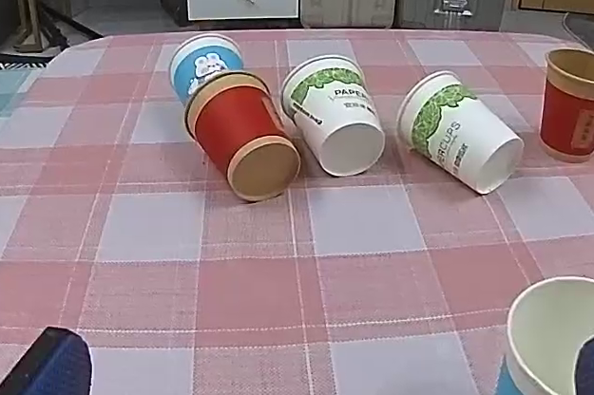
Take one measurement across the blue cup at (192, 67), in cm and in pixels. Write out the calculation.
True size ~ 6.4 cm
Endpoints: (171, 81), (232, 44)
Size in the image = sqrt((232 - 171)**2 + (81 - 44)**2) = 71 px
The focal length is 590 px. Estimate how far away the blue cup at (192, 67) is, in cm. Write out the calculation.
Distance from the camera = focal length * true size / size in the image = 590 * 6.4 / 71 = 53.2 cm
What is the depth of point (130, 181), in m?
0.449
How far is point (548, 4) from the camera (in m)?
2.435
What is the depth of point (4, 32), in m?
1.821
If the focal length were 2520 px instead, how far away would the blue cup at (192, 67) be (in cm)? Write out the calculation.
Distance from the camera = focal length * true size / size in the image = 2520 * 6.4 / 71 = 227.2 cm
